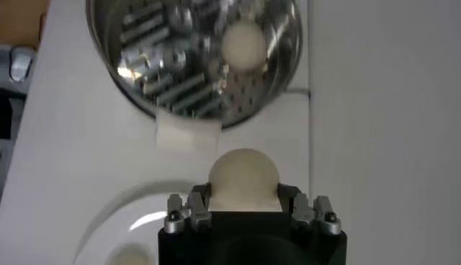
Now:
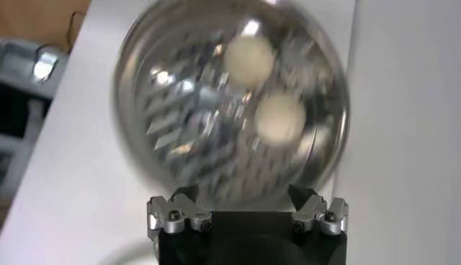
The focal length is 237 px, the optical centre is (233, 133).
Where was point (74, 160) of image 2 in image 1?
[63, 130]
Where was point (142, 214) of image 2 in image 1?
[133, 173]
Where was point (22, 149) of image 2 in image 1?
[8, 147]
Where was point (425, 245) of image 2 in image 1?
[390, 177]
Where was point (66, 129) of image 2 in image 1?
[52, 102]
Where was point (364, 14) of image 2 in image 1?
out of view
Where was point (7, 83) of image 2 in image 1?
out of view
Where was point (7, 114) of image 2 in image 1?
out of view
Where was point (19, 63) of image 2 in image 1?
out of view
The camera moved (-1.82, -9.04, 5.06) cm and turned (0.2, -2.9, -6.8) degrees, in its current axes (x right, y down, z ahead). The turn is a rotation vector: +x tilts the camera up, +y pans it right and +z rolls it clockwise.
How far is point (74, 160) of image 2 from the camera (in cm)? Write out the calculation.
Match in image 1: (63, 130)
Lens distortion: small
Corrected for the turn = (63, 130) rotated by (-0.2, 2.9, 6.8) degrees = (82, 112)
Disparity in y = 112 − 160 = -48 px
Pixels from centre = 112 − 133 = -21 px
Depth = (focal length × move down − pixels from centre × move ahead) / disparity = (237 × (-9.04) − (-21) × 5.06) / (-48) = (-2142.48 − (-106.26)) / (-48) = -2036.22 / (-48) = 42.4 cm
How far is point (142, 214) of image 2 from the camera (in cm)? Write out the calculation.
Match in image 1: (133, 173)
Lens distortion: small
Corrected for the turn = (133, 173) rotated by (-0.2, 2.9, 6.8) degrees = (143, 162)
Disparity in y = 162 − 214 = -52 px
Pixels from centre = 162 − 133 = 29 px
Depth = (focal length × move down − pixels from centre × move ahead) / disparity = (237 × (-9.04) − 29 × 5.06) / (-52) = (-2142.48 − 146.74) / (-52) = -2289.22 / (-52) = 44.0 cm
